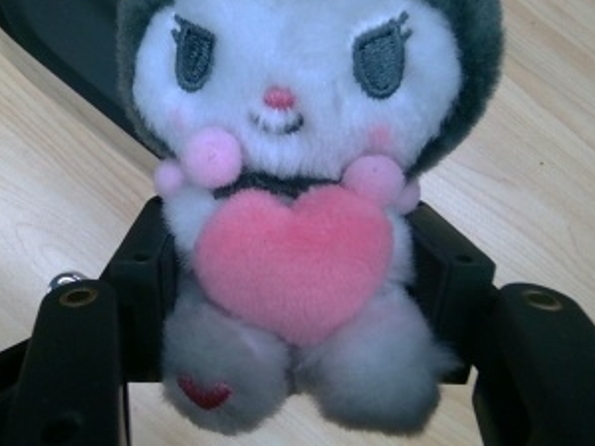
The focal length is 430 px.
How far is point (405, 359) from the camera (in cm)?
7.3
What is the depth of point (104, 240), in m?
0.277
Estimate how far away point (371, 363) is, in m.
0.072
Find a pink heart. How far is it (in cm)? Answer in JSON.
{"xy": [290, 264], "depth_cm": 7.3}
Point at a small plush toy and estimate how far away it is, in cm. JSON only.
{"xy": [308, 78], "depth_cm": 7.3}
